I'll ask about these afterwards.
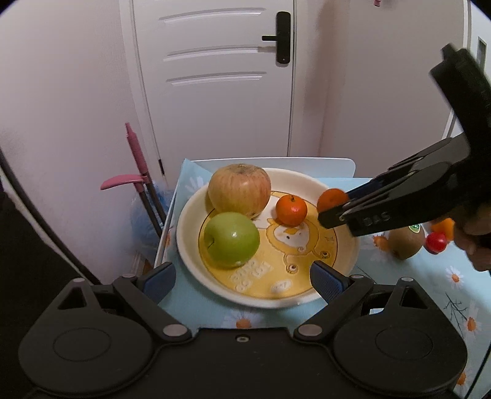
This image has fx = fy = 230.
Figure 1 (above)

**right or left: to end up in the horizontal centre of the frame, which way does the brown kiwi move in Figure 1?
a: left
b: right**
a: left

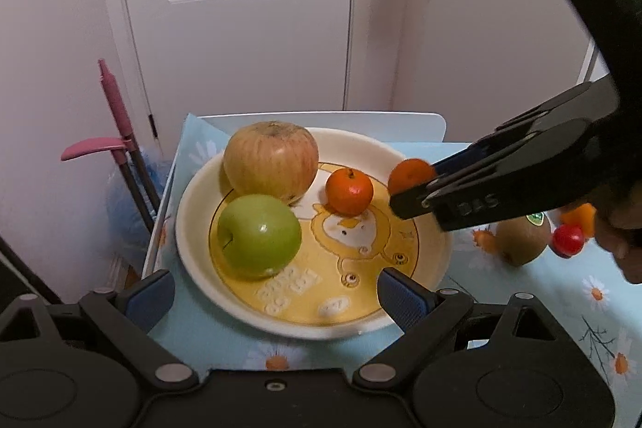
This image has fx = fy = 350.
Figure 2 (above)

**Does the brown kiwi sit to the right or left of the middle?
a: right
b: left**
a: right

